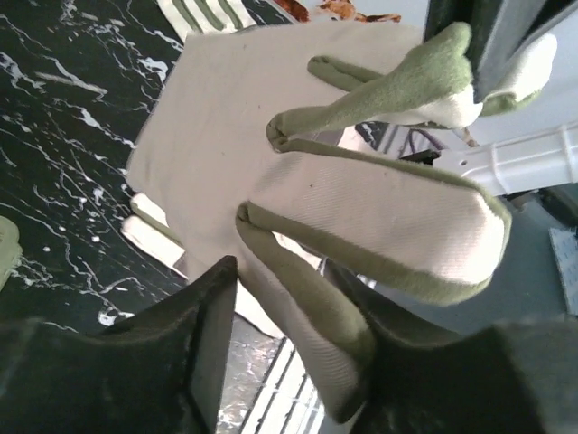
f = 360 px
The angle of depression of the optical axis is 60°.
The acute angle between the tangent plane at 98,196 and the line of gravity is 90°.
